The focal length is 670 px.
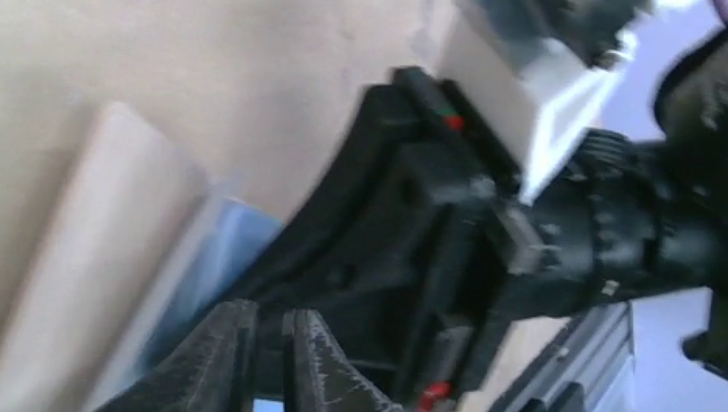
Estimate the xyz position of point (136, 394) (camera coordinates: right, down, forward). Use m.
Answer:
(-0.032, 0.026, 0.090)

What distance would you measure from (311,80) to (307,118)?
1.8 cm

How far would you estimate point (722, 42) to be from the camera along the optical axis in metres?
0.20

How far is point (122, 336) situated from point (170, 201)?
0.05 meters

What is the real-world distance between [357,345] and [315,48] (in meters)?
0.15

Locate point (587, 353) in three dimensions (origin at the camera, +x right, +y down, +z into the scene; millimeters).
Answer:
(210, 140, 653)

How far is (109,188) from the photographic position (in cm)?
21.3

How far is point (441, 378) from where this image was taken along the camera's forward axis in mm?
214

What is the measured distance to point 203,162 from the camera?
0.809 ft

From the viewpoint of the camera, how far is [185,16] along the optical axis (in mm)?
239

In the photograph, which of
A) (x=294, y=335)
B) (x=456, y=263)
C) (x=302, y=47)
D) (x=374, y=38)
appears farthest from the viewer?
(x=374, y=38)

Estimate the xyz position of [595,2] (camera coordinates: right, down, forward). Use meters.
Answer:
(0.050, -0.045, 0.152)

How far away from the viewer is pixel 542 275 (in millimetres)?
196

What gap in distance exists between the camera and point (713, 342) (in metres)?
0.24

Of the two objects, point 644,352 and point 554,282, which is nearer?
point 554,282

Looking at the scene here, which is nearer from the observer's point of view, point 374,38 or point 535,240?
point 535,240

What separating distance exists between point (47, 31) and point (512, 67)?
0.14m

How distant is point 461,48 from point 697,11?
1.872 ft

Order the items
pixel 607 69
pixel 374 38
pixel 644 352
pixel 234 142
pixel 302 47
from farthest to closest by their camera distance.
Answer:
pixel 644 352 > pixel 374 38 > pixel 302 47 > pixel 234 142 > pixel 607 69

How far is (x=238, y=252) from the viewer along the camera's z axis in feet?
0.82

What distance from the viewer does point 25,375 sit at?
18.8 centimetres

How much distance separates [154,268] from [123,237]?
1.7cm
